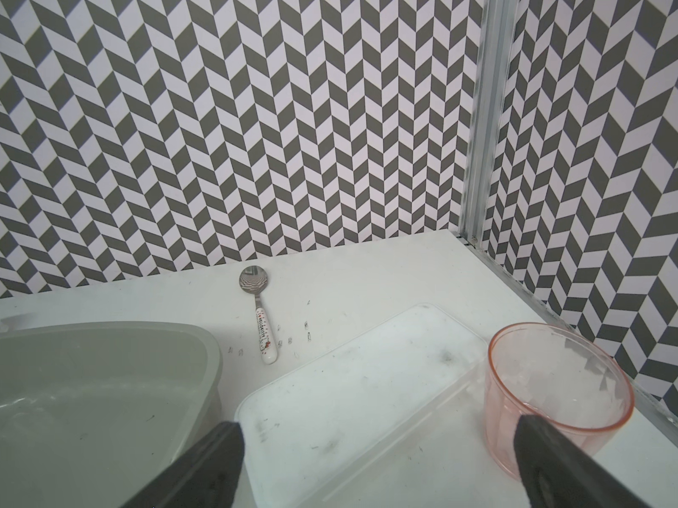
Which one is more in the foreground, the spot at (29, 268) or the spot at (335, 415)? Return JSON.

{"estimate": "spot at (335, 415)"}

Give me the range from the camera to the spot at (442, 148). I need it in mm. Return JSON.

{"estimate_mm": 480}

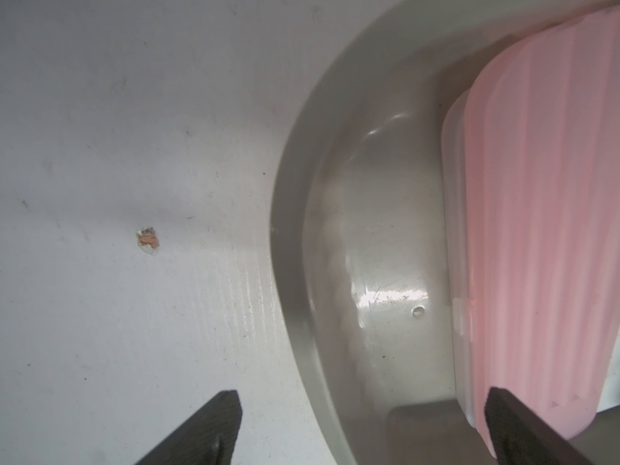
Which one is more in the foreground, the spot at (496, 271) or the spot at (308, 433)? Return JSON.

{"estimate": "spot at (496, 271)"}

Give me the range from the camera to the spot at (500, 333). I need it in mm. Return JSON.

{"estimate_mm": 123}

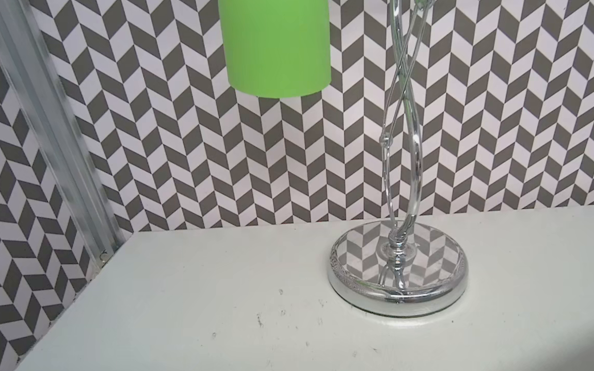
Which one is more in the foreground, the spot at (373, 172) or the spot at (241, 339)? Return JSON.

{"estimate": "spot at (241, 339)"}

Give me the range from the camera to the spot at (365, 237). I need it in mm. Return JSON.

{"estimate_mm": 379}

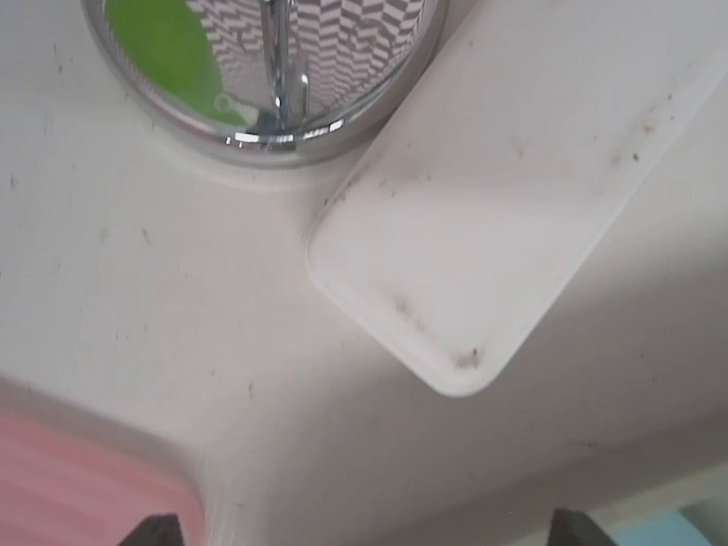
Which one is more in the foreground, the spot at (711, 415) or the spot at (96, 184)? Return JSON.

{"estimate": "spot at (96, 184)"}

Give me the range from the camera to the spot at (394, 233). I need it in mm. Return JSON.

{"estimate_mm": 187}

